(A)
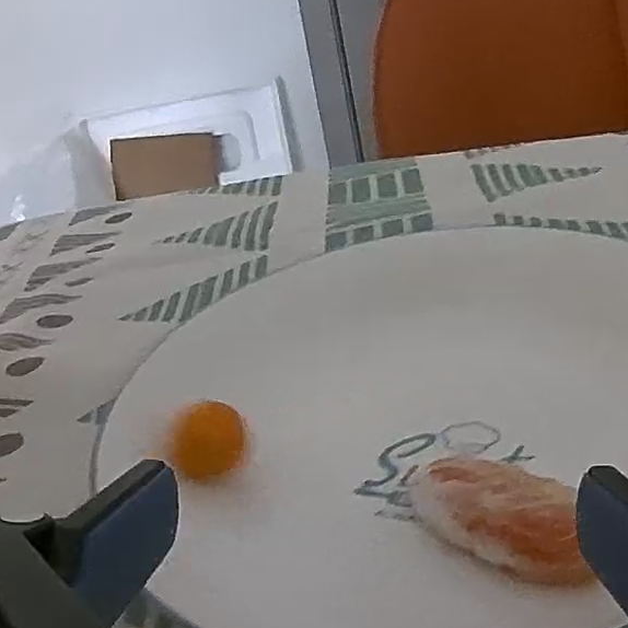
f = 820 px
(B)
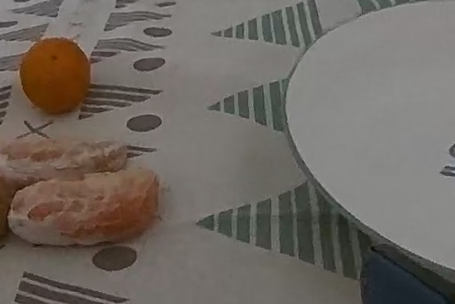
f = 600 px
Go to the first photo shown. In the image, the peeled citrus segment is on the right.
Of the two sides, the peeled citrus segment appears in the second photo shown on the left.
